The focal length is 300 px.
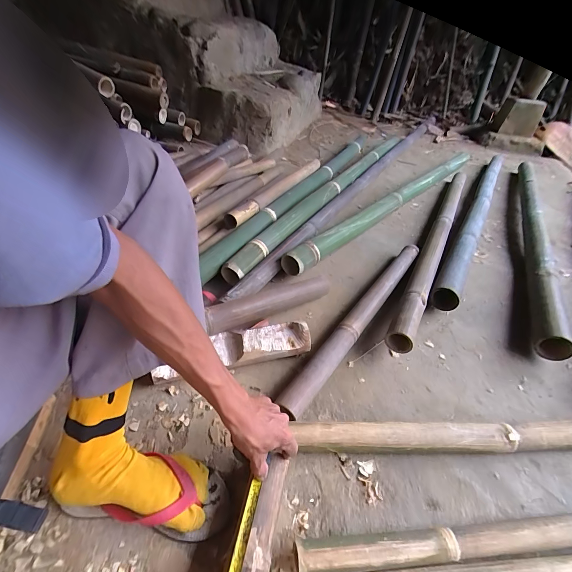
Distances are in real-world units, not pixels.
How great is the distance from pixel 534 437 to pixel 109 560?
0.656 m

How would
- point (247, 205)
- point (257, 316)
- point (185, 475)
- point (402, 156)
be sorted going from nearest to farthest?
point (185, 475) < point (257, 316) < point (247, 205) < point (402, 156)

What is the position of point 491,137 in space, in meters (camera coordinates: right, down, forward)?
(1.004, -0.725, 1.514)

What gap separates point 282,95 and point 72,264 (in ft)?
4.977

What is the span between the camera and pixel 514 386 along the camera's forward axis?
61.2 centimetres

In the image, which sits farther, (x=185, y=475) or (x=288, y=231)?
(x=288, y=231)

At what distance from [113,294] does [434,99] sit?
6.176ft

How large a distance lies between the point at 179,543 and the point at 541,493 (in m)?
0.553

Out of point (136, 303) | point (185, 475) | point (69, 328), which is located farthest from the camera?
point (185, 475)

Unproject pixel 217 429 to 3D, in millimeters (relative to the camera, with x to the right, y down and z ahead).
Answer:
(-118, 249, 518)

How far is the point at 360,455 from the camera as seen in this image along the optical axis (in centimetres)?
50.0

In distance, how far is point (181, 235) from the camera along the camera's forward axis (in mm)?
354

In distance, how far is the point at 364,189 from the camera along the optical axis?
1118 millimetres

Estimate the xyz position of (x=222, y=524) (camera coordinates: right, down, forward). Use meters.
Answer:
(-0.090, 0.338, 0.419)

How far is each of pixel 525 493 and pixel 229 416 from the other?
49.1 cm

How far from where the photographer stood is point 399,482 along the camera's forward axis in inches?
18.84

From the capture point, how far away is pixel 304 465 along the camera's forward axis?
486 mm

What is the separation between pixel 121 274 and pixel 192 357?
0.112 metres

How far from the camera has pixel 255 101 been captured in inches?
55.10

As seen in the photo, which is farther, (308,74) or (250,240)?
(308,74)

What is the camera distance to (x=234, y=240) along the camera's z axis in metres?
0.819

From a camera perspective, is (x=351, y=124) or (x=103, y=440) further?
(x=351, y=124)

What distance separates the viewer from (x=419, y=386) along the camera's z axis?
1.955ft
